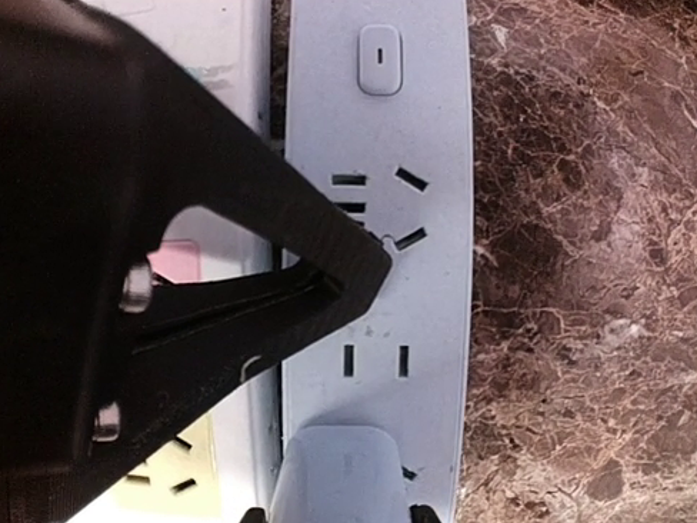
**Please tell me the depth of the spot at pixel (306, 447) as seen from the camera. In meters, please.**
Maybe 0.100 m.

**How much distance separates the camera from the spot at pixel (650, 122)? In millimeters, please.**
The camera is 137 mm from the spot at pixel (650, 122).

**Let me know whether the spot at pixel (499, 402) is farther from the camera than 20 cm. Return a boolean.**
False

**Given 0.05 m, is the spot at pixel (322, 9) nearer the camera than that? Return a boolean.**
False

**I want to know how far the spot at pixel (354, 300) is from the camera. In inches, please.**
The depth is 3.9 in.

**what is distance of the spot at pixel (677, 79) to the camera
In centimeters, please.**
Estimated at 13.5 cm.

